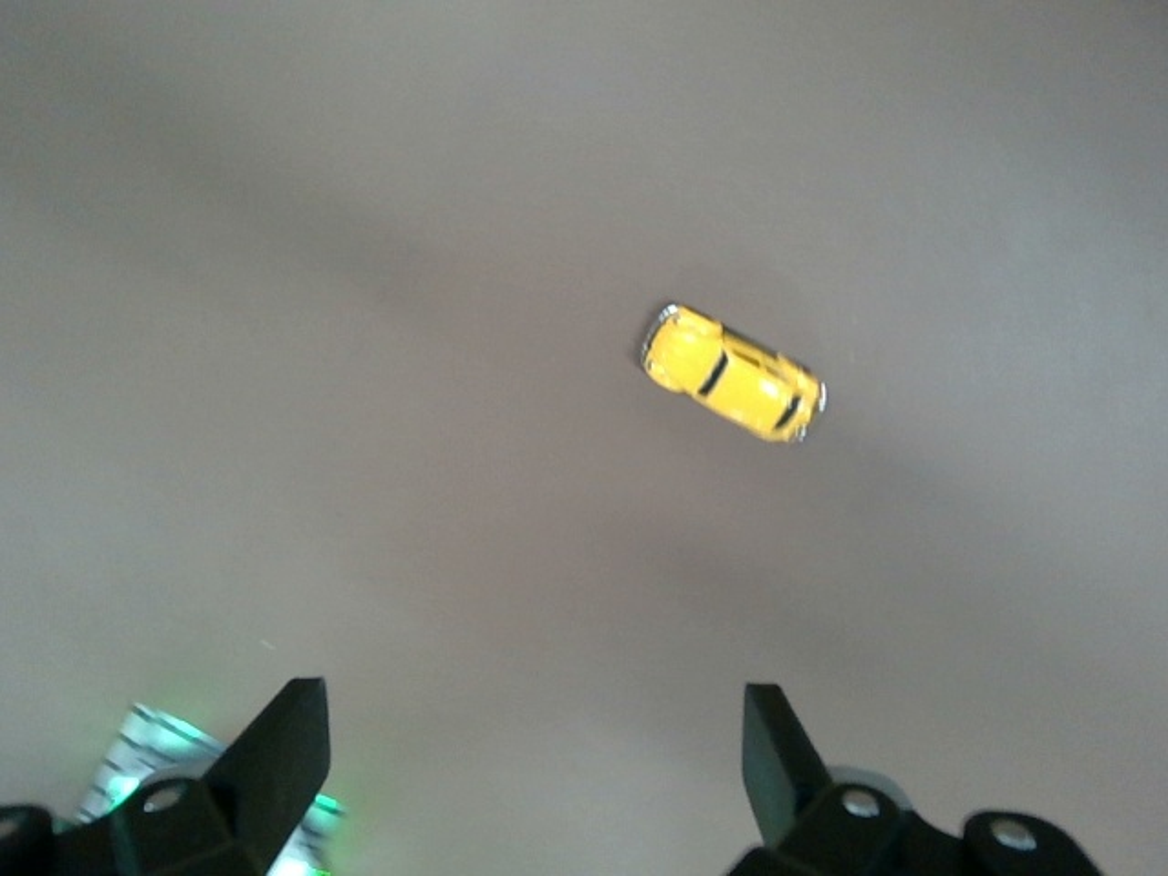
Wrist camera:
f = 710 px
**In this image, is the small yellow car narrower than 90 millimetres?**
Yes

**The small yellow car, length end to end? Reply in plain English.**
Maybe 111 millimetres.

